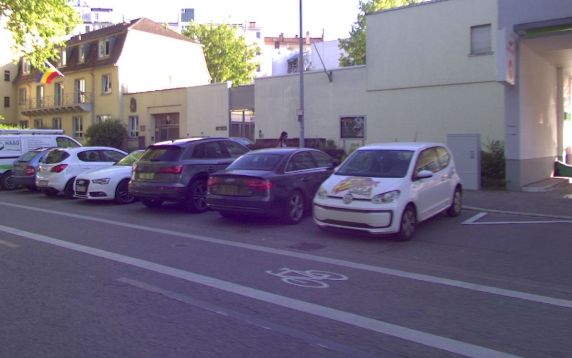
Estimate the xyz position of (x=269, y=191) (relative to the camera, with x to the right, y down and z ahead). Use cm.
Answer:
(-32, 20, 882)

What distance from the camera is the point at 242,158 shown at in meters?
9.86

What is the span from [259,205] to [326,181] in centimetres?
125

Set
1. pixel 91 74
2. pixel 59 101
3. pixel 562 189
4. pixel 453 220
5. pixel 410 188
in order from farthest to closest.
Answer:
1. pixel 59 101
2. pixel 91 74
3. pixel 562 189
4. pixel 453 220
5. pixel 410 188

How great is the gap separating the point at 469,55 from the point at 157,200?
1692 centimetres

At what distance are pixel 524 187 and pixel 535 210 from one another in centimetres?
259

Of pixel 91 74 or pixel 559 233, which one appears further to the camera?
pixel 91 74

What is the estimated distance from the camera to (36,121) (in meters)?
44.4

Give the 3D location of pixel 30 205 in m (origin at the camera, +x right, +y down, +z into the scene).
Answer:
(-7.01, 0.72, 12.63)

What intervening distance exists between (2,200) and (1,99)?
3896 centimetres

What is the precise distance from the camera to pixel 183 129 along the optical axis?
33.4 meters

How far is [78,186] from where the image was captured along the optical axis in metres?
12.2

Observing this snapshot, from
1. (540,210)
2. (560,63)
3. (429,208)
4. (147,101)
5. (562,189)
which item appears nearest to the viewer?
(429,208)

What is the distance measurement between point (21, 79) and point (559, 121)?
4745 centimetres

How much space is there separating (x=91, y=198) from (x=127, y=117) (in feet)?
88.1

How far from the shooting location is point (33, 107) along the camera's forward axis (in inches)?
1775

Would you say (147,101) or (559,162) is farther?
(147,101)

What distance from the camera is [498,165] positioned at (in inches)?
519

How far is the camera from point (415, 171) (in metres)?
8.24

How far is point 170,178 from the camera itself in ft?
34.1

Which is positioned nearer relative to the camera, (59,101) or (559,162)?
(559,162)

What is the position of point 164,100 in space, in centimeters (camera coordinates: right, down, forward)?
(-899, -562, 3444)

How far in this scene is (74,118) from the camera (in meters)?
40.4
